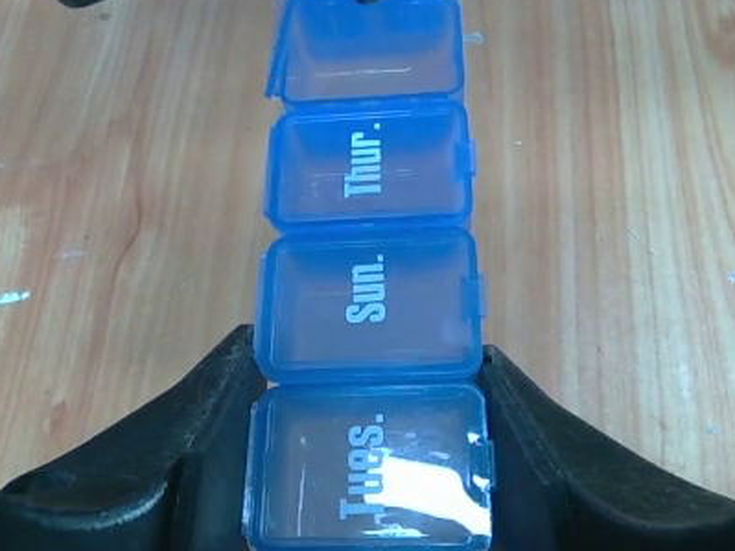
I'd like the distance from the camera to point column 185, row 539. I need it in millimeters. 67 millimeters
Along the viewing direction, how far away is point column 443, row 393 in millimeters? 116 millimeters
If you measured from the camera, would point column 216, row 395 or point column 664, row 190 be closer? Point column 216, row 395
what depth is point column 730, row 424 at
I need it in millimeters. 164 millimeters
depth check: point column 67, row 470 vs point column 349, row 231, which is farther Point column 349, row 231
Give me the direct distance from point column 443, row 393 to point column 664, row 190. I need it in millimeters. 104 millimeters
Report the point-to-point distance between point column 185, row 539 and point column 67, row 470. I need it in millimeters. 21 millimeters
